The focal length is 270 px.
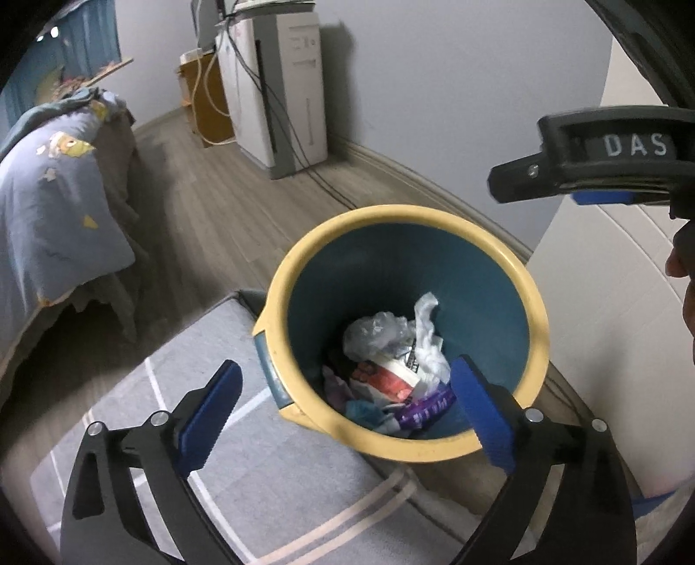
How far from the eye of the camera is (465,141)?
1.674 feet

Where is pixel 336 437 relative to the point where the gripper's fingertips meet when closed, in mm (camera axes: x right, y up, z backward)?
(-7, -63, -25)

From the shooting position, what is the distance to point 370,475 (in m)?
0.162

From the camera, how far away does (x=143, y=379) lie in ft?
0.675

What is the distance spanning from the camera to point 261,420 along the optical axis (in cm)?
19.0

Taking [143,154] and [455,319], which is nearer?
[455,319]

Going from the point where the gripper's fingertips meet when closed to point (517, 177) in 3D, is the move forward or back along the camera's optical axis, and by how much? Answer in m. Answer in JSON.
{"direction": "back", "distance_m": 0.033}

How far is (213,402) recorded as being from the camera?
0.273ft

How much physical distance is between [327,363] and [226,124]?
1347 millimetres

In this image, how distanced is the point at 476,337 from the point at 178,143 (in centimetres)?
185.3

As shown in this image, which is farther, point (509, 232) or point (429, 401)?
point (509, 232)

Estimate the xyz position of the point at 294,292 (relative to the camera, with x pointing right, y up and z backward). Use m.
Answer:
(-0.050, -0.005, -0.246)

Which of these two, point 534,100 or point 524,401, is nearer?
point 524,401

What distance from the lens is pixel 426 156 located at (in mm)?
633

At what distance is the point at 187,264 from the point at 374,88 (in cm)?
71.9

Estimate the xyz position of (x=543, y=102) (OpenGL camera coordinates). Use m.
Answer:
(0.361, 0.341, -0.304)

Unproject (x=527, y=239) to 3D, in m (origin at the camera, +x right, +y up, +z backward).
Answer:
(0.415, 0.110, -0.513)

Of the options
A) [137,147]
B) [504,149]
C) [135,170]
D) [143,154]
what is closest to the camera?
[504,149]

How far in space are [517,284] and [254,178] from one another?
35.14 inches

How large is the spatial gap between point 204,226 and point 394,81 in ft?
2.243

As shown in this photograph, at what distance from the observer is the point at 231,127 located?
1.123 metres

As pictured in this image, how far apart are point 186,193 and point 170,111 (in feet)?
7.282

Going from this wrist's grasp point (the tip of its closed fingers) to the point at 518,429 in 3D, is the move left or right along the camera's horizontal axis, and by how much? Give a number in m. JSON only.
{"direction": "right", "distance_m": 0.052}

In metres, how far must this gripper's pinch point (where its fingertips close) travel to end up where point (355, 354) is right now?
0.233

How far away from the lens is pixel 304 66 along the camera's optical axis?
1.969ft

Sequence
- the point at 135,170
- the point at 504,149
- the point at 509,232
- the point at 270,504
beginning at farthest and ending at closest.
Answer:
the point at 135,170
the point at 509,232
the point at 504,149
the point at 270,504

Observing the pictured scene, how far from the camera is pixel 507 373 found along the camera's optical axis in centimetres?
22.3
